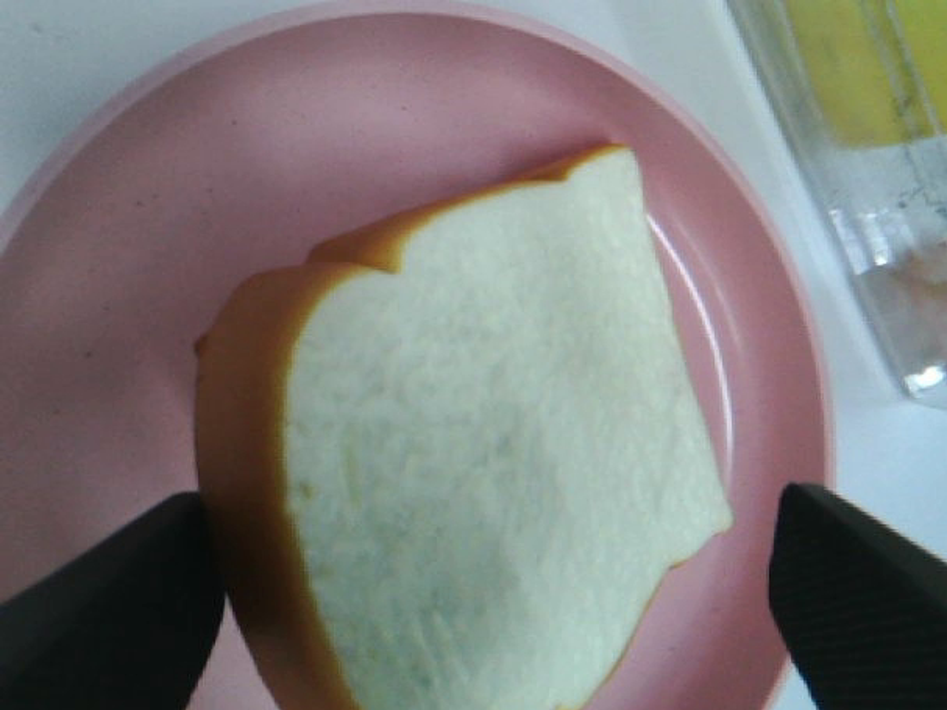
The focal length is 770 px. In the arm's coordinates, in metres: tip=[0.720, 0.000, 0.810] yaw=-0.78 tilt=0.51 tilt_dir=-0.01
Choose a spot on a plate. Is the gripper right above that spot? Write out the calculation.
Plate: at (317, 120)
Going straight down, the gripper lands at: (378, 462)
Offset right in the picture ≈ -0.017 m
Offset up in the picture ≈ 0.081 m
Picture right, in the arm's axes = (cos(yaw), sin(yaw)) = (cos(-0.78), sin(-0.78)) = (0.711, -0.703)
Picture up, in the arm's axes = (-sin(yaw), cos(yaw)) = (0.703, 0.711)
Move = offset right × picture right + offset up × picture up = -0.017 × (0.711, -0.703) + 0.081 × (0.703, 0.711) = (0.045, 0.070) m
Goal = tip + move = (0.720, 0.000) + (0.045, 0.070) = (0.765, 0.070) m
Length of the move = √(0.045² + 0.070²) = 0.083 m
Lined up (within 0.02 m)? 0.083 ≥ 0.02, so no
